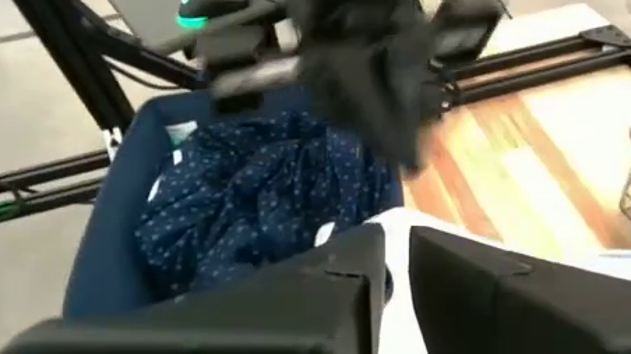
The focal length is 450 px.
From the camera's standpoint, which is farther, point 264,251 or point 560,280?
point 264,251

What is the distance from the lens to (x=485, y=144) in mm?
602

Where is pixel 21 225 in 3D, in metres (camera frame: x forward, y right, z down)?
(1.789, -1.101, 0.180)

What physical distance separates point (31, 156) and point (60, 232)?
51.2cm

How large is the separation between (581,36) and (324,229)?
22.14 inches

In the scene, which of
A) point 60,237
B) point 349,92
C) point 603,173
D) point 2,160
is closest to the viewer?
point 349,92

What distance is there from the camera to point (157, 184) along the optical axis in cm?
49.3

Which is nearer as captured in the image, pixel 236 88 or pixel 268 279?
pixel 268 279

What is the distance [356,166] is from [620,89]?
45.4cm

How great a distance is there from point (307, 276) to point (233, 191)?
1.423 ft

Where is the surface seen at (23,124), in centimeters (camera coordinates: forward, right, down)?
(220.4, -135.7, -24.6)

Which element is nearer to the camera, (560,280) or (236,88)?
(560,280)

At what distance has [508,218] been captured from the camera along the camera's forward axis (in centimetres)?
52.1

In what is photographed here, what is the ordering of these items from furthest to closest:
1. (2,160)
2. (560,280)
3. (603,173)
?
(2,160)
(603,173)
(560,280)

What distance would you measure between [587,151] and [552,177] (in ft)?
0.236

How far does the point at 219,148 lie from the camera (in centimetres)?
52.6

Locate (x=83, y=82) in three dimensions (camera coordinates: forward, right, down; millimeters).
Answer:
(511, -253, -103)

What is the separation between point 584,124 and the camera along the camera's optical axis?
598 mm

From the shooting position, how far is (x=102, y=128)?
56.1 centimetres

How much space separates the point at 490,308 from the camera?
6.6 cm

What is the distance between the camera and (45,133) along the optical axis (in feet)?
6.992

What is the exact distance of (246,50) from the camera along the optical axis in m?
0.251

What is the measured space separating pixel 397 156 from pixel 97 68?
0.400m
